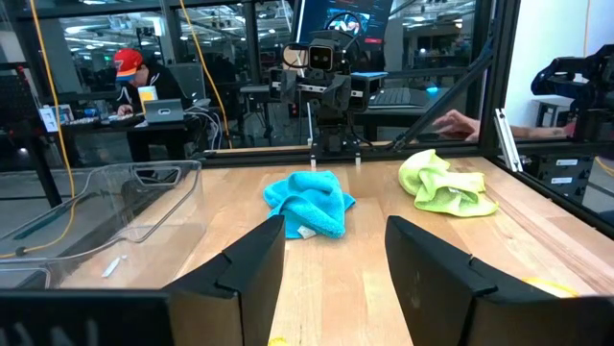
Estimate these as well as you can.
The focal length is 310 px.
Operator: Compute the lateral displacement of the towel at 305,197 from the center of the fingertips. A rough figure will do.
Robot: 18 mm left
Operator: What advance is still needed to bring the fingertips level with the towel at 305,197? A rough figure will do.
Robot: Roughly 359 mm
